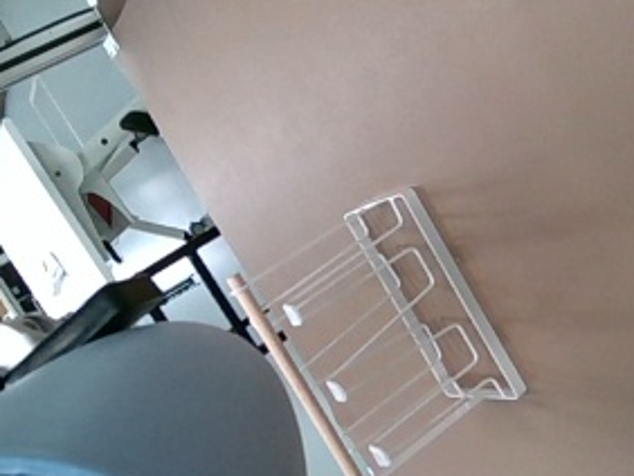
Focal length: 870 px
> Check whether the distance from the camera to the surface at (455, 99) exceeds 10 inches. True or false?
true
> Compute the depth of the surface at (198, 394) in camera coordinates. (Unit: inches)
It's 6 inches away.
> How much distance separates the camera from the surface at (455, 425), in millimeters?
Maybe 1016 millimeters.
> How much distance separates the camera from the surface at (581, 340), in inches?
Looks like 28 inches.
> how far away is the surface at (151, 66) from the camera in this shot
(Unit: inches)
About 47 inches from the camera.
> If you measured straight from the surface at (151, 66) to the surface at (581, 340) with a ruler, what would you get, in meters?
Roughly 0.73 meters.
